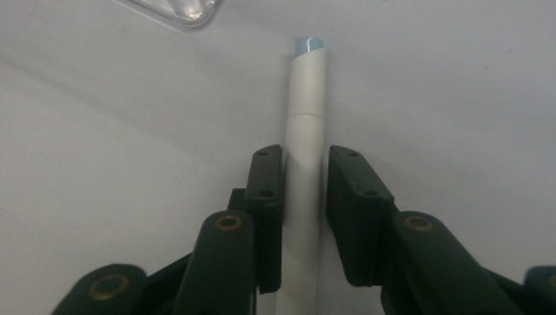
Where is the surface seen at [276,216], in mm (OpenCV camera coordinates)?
(0, 13, 71)

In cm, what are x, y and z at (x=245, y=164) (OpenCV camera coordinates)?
(-1.1, 0.2, 11.1)

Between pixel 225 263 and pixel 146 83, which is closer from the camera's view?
pixel 225 263

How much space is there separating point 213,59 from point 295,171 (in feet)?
0.187

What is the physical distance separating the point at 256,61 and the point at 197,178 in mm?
48

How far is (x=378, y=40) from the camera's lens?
0.121 metres

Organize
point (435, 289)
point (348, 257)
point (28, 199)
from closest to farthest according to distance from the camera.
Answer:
point (435, 289) < point (348, 257) < point (28, 199)

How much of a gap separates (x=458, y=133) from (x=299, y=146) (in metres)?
0.067

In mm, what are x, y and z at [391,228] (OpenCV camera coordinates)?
(24, 15, 68)

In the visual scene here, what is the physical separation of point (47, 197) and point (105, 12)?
0.231 feet

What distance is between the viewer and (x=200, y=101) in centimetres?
11.3

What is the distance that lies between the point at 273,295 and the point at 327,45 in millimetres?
88

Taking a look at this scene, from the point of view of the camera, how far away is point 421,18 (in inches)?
4.85

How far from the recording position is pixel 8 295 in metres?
0.100

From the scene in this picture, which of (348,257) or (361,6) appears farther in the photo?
(361,6)

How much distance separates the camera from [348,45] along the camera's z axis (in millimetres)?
120

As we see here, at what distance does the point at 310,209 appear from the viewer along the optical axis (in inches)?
3.38

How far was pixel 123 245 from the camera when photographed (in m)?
0.104

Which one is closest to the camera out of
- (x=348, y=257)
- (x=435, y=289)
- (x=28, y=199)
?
(x=435, y=289)

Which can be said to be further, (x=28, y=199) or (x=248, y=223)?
(x=28, y=199)

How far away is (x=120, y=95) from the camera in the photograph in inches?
4.40

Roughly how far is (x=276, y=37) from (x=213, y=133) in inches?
1.71

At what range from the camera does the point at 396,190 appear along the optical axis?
11.2 cm
